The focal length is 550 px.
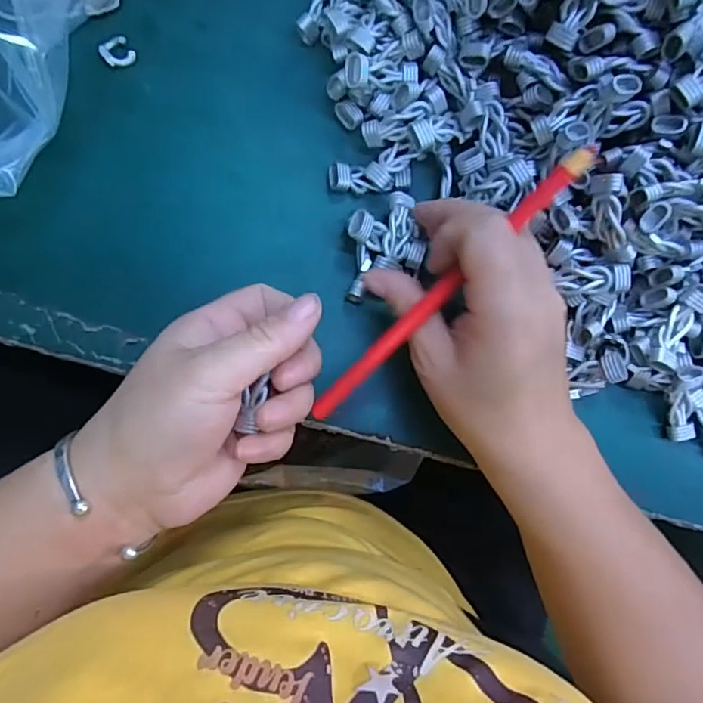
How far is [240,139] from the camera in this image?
0.295 m

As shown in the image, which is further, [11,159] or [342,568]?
[342,568]

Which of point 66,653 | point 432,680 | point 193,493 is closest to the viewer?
point 66,653

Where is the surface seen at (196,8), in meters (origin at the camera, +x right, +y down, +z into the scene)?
(-0.083, -0.184, 0.294)

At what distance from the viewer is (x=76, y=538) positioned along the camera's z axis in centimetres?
20.6

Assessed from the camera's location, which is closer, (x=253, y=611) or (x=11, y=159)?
(x=253, y=611)

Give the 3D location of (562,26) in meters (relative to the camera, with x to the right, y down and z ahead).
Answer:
(0.102, -0.157, 0.263)

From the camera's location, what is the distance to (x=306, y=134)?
29.9cm

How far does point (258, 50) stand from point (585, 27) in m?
0.168

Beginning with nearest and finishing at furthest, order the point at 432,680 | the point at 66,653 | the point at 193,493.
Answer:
the point at 66,653, the point at 432,680, the point at 193,493

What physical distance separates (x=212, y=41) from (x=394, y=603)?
0.307 meters

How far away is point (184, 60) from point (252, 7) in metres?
0.048

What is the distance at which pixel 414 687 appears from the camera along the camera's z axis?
0.645 ft

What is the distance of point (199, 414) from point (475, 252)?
0.411 ft

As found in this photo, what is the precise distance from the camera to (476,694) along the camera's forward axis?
0.645ft

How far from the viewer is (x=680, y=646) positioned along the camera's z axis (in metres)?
0.248

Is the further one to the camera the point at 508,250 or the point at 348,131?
the point at 348,131

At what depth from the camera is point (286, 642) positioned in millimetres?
192

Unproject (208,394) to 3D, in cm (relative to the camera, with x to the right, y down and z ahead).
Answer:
(-5.3, 1.6, 20.4)

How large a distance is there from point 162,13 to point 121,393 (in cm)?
21.0

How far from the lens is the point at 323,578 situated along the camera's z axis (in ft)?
0.882

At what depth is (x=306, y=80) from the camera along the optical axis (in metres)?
0.300

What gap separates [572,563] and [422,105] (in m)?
0.237
